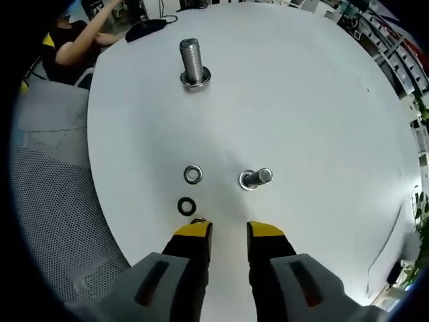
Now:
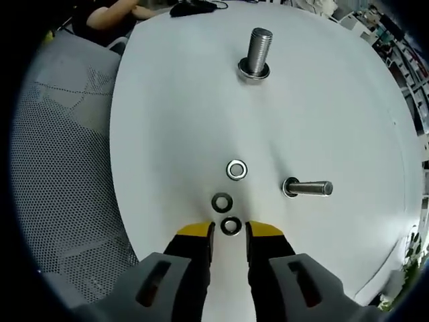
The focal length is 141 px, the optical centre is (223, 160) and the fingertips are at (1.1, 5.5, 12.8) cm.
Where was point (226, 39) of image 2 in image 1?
[172, 53]
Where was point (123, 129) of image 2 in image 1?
[99, 159]
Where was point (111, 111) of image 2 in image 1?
[88, 143]
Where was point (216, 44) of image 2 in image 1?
[164, 60]
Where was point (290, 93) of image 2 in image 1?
[235, 90]
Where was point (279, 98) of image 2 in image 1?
[224, 98]
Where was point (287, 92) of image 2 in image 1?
[232, 90]
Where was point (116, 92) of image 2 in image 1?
[90, 125]
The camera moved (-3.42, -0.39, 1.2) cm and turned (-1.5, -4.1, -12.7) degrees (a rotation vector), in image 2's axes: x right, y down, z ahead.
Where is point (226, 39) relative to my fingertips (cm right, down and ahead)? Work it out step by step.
In image 1: (172, 53)
Lens distortion: too large to triangulate
Depth by eye ≈ 15.8 cm
Right of the camera ≈ 0.5 cm
Down from the camera ≈ -18.6 cm
From the fingertips = (right, down, depth) - fingertips = (0.5, -18.6, 15.8) - (1.1, 5.5, 12.8) = (-0.6, -24.1, 3.0) cm
Between the fingers? no
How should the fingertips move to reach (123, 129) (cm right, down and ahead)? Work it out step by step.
In image 1: (99, 159)
Lens distortion: too large to triangulate
Depth by eye ≈ 13.7 cm
Right of the camera ≈ -12.1 cm
Down from the camera ≈ -3.8 cm
From the fingertips = (right, down, depth) - fingertips = (-12.1, -3.8, 13.7) - (1.1, 5.5, 12.8) = (-13.2, -9.3, 0.9) cm
Between the fingers? no
